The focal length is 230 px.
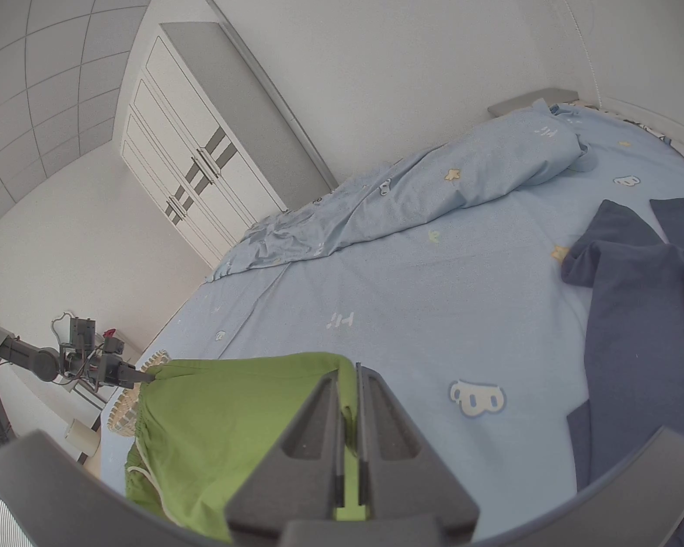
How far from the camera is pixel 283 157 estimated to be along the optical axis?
1320 mm

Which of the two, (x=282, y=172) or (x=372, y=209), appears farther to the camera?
(x=282, y=172)

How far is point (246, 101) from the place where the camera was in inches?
44.01

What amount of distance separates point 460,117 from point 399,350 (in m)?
1.360

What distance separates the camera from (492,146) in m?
0.371

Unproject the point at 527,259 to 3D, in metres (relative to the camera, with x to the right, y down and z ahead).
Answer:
(0.239, -0.014, 0.238)

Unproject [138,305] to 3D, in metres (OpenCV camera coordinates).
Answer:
(-2.599, 0.447, 2.269)

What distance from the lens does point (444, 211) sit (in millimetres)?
414

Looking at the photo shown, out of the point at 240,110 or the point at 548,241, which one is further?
the point at 240,110

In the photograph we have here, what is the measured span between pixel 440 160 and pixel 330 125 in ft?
3.838

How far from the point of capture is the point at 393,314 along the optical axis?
312mm

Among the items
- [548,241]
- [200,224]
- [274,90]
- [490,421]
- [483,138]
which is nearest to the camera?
[490,421]

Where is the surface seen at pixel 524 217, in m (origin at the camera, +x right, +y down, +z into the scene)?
(0.288, -0.084, 0.287)

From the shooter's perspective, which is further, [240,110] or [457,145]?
[240,110]

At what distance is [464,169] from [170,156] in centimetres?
192.3

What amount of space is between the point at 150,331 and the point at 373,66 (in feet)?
11.871

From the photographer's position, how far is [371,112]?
117.5 centimetres

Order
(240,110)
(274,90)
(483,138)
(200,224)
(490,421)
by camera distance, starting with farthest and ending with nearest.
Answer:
(200,224) → (274,90) → (240,110) → (483,138) → (490,421)

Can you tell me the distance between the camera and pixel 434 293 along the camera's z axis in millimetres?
297

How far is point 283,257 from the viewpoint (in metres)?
0.710

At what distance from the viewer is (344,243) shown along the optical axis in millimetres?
542

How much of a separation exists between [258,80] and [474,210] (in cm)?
169.2

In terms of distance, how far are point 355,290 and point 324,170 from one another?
4.638 feet
